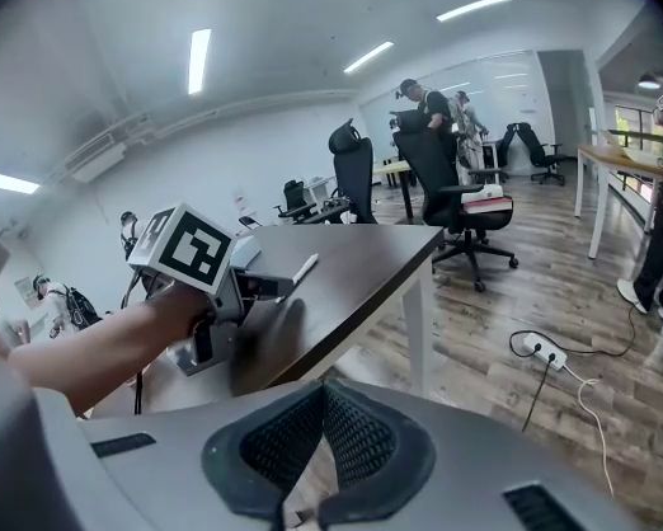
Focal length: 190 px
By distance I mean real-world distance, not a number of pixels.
Query: Between the spot at pixel (393, 149) and the spot at pixel (233, 165), what's the distance?
Result: Approx. 3.975 m.
Query: Which is nearest the camera out of the spot at pixel (393, 149) and the spot at pixel (342, 361)?
Result: The spot at pixel (342, 361).
Query: how far away is the spot at pixel (342, 361) from the spot at pixel (362, 125)
Result: Approx. 6.269 m.
Query: I'd like to know the distance between the spot at pixel (318, 301) and the spot at pixel (484, 330).
Result: Approx. 1.080 m.
Query: Compute the depth of the spot at pixel (233, 165) in camera coordinates.
Result: Approx. 3.458 m.
Query: the depth at the spot at pixel (484, 330)?
Result: Approx. 0.853 m.
